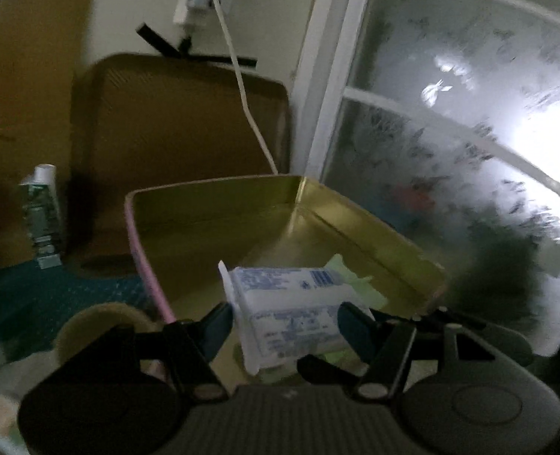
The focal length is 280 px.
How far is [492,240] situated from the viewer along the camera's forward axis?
13.02 inches

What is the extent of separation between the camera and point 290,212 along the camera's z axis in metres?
0.46

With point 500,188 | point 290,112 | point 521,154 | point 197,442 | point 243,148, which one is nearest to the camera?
point 197,442

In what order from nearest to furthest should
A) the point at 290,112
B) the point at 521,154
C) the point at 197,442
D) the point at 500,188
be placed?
the point at 197,442
the point at 521,154
the point at 500,188
the point at 290,112

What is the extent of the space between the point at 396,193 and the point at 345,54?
0.26 metres

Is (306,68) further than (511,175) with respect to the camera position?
Yes

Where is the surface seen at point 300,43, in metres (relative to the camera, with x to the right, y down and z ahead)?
(0.034, -0.340, 0.432)

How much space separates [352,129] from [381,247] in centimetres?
23.0

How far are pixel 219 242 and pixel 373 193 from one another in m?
0.27

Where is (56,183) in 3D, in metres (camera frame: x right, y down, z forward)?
(-0.293, -0.063, 0.276)

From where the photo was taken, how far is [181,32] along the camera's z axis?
0.997ft

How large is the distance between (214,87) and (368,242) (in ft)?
1.01

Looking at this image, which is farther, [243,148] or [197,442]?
[243,148]

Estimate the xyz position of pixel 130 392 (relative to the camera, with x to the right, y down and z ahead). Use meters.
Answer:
(-0.038, 0.040, 0.053)

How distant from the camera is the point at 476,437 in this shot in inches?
1.31

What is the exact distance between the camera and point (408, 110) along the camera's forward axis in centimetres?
37.9

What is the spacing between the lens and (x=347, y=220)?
39.6 cm

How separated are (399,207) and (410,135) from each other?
0.395ft

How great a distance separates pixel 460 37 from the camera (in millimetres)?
278

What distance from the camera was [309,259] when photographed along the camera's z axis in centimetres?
37.2

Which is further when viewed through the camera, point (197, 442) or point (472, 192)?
point (472, 192)

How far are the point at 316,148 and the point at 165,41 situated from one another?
12.97 inches

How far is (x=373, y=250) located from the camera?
0.37 metres
